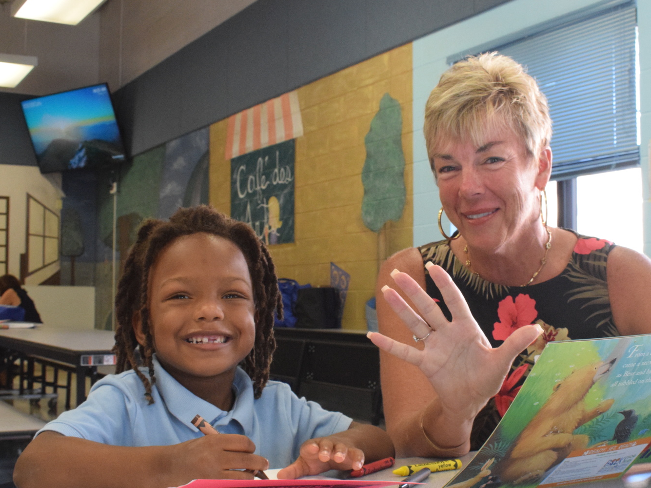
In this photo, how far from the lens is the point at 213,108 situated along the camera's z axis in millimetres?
7030

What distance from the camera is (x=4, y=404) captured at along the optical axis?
3981mm

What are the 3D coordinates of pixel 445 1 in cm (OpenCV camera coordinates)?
(68, -136, 433)

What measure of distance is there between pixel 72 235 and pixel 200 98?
3.48 m

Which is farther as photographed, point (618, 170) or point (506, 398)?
point (618, 170)

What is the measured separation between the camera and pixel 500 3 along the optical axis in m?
3.95

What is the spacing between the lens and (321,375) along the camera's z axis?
4.72m

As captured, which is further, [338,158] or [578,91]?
[338,158]

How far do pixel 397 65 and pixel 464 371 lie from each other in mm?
3987

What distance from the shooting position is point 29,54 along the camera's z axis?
31.6 ft

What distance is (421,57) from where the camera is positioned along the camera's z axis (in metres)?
4.51

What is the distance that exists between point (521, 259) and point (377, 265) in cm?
332

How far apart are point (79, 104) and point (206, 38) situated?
242 cm

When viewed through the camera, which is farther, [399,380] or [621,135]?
[621,135]

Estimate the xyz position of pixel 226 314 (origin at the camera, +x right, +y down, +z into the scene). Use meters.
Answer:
(-0.16, 0.11, 1.28)

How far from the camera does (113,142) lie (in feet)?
29.3

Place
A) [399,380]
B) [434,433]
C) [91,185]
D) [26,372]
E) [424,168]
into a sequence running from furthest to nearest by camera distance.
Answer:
[91,185], [26,372], [424,168], [399,380], [434,433]

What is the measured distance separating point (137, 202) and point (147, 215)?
1.10 feet

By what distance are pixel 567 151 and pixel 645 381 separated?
2.96 meters

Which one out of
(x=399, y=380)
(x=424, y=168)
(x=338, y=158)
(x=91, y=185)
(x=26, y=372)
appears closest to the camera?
(x=399, y=380)

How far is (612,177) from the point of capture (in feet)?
11.6

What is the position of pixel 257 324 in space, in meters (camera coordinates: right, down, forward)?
(-0.13, 0.15, 1.47)

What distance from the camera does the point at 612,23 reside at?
3.38 meters
